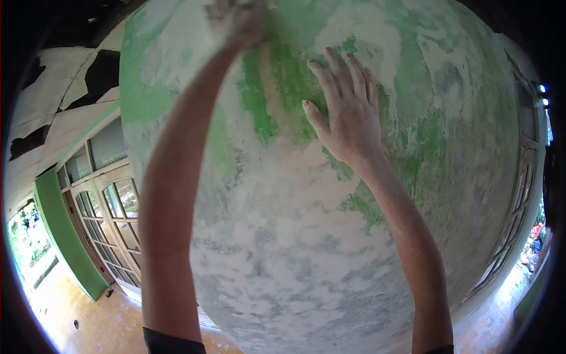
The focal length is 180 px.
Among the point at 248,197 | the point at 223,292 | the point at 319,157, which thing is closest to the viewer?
the point at 319,157

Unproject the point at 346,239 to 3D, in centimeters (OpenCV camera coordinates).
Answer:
(12.7, 10.4, 32.6)

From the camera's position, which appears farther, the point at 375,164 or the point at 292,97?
the point at 292,97

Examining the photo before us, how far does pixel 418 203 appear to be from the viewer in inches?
11.43

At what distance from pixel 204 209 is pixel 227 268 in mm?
155

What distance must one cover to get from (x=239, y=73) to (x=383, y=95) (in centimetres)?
23.0

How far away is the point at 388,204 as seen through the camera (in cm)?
21.6

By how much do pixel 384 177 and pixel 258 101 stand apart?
21.0 centimetres

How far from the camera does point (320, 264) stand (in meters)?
0.351

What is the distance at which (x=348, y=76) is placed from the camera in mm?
217

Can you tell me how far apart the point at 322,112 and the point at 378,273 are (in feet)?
1.254

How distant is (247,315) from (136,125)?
0.591 metres

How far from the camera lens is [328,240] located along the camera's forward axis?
0.328 m

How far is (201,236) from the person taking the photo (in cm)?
34.5

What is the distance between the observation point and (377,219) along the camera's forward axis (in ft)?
1.006

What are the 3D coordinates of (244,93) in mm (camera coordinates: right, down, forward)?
(-55, -139, 245)

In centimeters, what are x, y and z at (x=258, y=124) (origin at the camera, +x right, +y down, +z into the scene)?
(-3.4, -9.2, 26.1)

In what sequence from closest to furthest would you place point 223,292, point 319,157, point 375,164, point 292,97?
point 375,164 < point 292,97 < point 319,157 < point 223,292

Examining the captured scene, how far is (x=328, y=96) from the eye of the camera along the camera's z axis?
0.221 metres

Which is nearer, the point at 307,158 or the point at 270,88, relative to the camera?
the point at 270,88

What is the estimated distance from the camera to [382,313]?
0.434m

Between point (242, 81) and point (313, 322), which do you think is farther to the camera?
point (313, 322)

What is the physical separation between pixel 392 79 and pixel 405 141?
0.109 m
